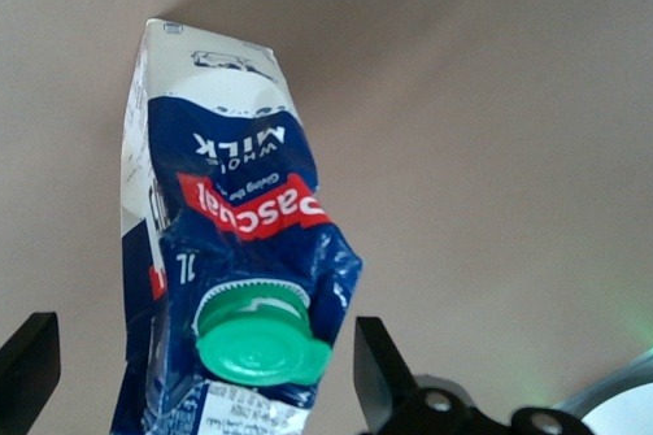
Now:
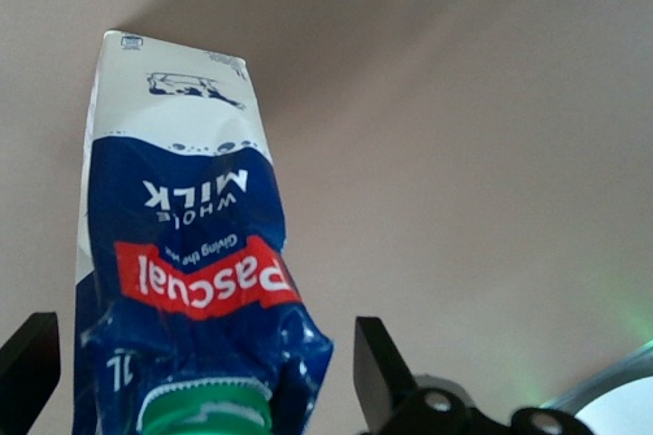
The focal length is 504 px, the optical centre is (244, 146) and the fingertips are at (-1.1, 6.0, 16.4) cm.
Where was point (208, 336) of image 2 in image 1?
[255, 252]
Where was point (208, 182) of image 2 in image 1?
[249, 137]
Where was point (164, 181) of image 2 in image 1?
[210, 135]
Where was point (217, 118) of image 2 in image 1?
[255, 88]
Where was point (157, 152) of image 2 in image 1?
[204, 112]
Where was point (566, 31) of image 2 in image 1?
[569, 34]
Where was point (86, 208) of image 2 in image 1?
[142, 157]
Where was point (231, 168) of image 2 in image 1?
[270, 125]
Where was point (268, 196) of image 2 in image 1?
[300, 150]
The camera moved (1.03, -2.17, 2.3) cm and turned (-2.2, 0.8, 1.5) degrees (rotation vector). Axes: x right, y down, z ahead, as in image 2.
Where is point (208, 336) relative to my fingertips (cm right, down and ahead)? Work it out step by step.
In image 1: (255, 252)
Lens distortion: small
Without the rotation = (255, 252) rotated by (2.2, -0.8, -1.5) degrees = (250, 232)
Parallax in y = 232 - 336 = -104 px
Pixels from centre = 232 - 146 = 86 px
Depth = (focal length · move down - pixels from centre · move ahead) / parallax = (504 · (-2.17) - 86 · 2.3) / (-104) = (-1093.68 - 197.8) / (-104) = -1291.48 / (-104) = 12.4 cm
Right of the camera = (x - centre x) · depth / focal length = (208 - 244) · 12.4 / 504 = -0.9 cm
Down from the camera = (y - centre y) · depth / focal length = (336 - 146) · 12.4 / 504 = 4.7 cm
From the fingertips = (right, down, depth) - fingertips = (-0.9, 4.7, 12.4) - (-1.1, 6.0, 16.4) = (0.2, -1.3, -4.0) cm
Between the fingers? maybe
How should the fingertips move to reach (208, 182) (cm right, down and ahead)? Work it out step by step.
In image 1: (249, 137)
Lens distortion: small
Without the rotation = (249, 137) rotated by (2.2, -0.8, -1.5) degrees = (241, 118)
Parallax in y = 118 - 182 = -64 px
Pixels from centre = 118 - 146 = -28 px
Depth = (focal length · move down - pixels from centre · move ahead) / parallax = (504 · (-2.17) - (-28) · 2.3) / (-64) = (-1093.68 - (-64.4)) / (-64) = -1029.28 / (-64) = 16.1 cm
Right of the camera = (x - centre x) · depth / focal length = (208 - 244) · 16.1 / 504 = -1.2 cm
Down from the camera = (y - centre y) · depth / focal length = (182 - 146) · 16.1 / 504 = 1.2 cm
From the fingertips = (right, down, depth) - fingertips = (-1.2, 1.2, 16.1) - (-1.1, 6.0, 16.4) = (-0.1, -4.8, -0.3) cm
Between the fingers? no
